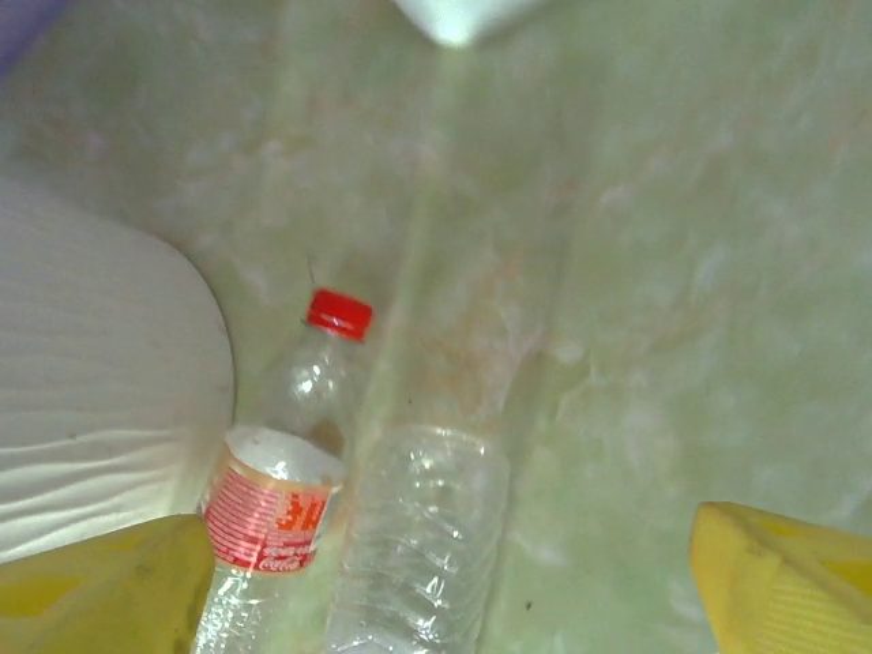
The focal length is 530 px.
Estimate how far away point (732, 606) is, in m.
0.080
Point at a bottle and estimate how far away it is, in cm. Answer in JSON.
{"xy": [267, 503], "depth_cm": 22.7}
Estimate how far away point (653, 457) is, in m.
0.233
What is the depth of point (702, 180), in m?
0.237
